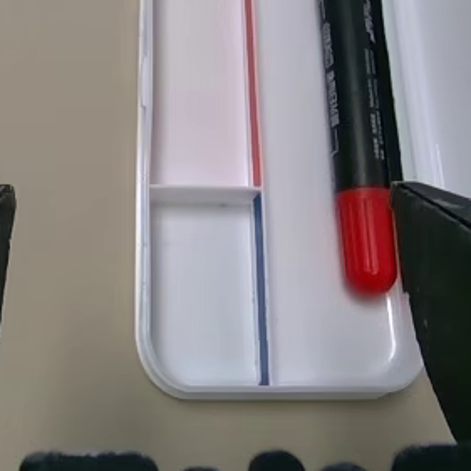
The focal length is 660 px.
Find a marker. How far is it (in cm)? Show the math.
Location: (356, 121)
Opposite edges: (328, 126), (382, 121)
Size in pixels = √((382 − 328)² + (126 − 121)²) = 54 px
True size ≈ 1.7 cm
Distance from the camera = focal length × true size ÷ size in pixels = 660 × 1.7 ÷ 54 = 20.8 cm
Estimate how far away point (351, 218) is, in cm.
21.2
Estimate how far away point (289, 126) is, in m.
0.229
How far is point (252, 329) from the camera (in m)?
0.206
